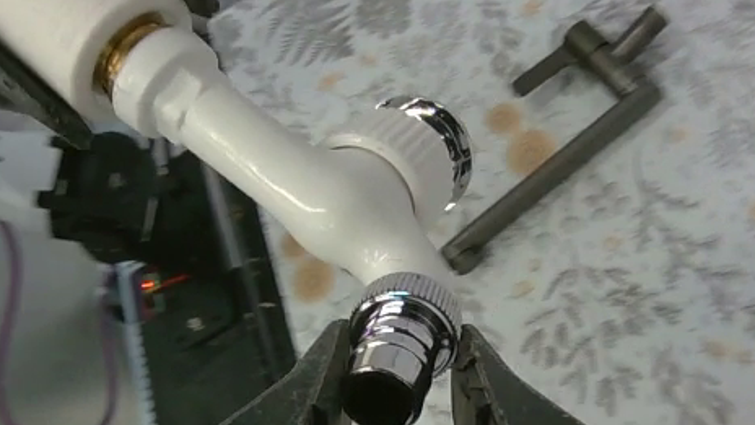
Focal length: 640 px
If the shiny silver cap @ (x=405, y=321) tows the faucet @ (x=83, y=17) behind it, which way is the pair heading in the image, left or right?
1) left 2) right
Answer: 2) right
Suppose a robot labels objects in order along a horizontal pass, and the dull metal T-tool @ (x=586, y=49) gets an earlier label than the shiny silver cap @ (x=405, y=321). Did it start at the right or left?
1) right 2) left
Answer: 1) right
From the camera's view, does the faucet add to the count of things on the gripper's right side?
1) yes 2) no
Answer: 2) no
If the left and right halves of the photo were swapped, would the dull metal T-tool end up in the right half?
1) no 2) yes
Answer: 1) no
